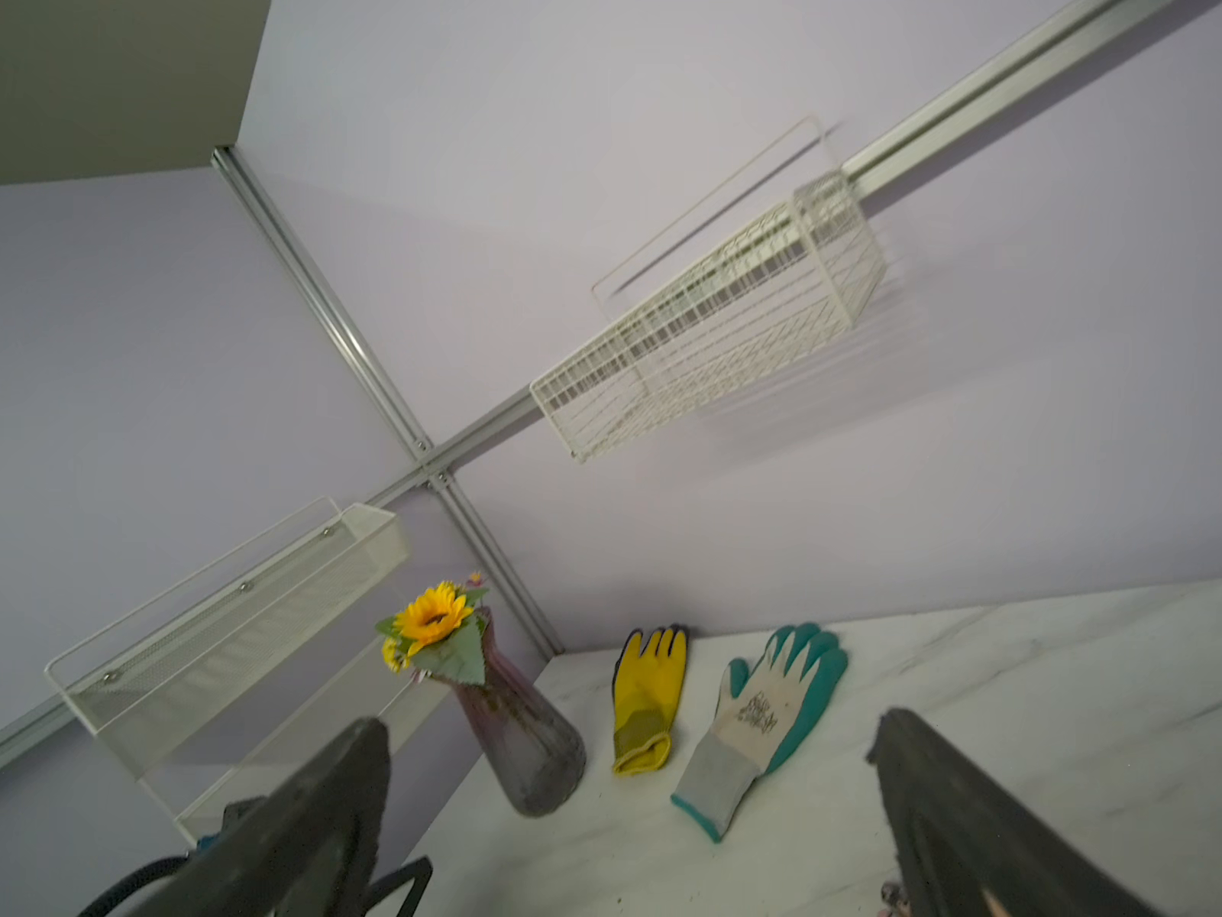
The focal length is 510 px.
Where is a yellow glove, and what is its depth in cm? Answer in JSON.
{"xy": [644, 698], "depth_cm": 62.2}
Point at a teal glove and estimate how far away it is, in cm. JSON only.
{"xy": [764, 715], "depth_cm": 51.0}
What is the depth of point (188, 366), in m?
0.700
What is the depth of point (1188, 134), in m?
0.320
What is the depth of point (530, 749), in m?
0.592
